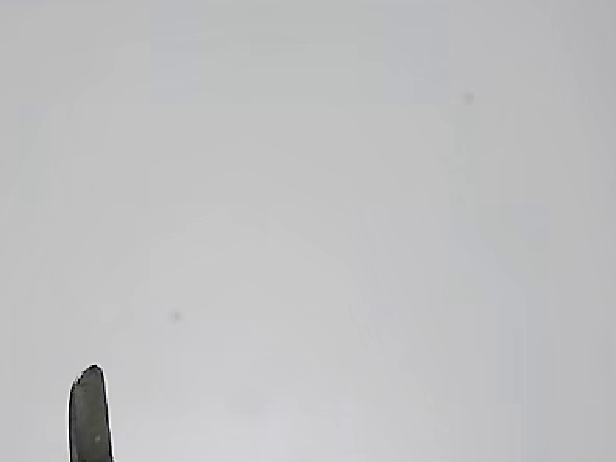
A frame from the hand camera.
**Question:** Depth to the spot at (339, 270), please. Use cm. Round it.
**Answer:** The z-distance from the camera to the spot at (339, 270) is 32 cm.

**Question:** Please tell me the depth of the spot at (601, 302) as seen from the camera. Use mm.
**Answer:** The spot at (601, 302) sits 313 mm from the camera.

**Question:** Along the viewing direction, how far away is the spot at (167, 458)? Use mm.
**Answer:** The estimated depth of the spot at (167, 458) from the camera is 286 mm.

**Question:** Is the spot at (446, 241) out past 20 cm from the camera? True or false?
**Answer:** true

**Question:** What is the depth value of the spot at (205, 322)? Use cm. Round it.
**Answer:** Relative to the camera, the spot at (205, 322) sits at a depth of 31 cm.

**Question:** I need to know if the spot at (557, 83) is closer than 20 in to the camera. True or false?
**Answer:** true

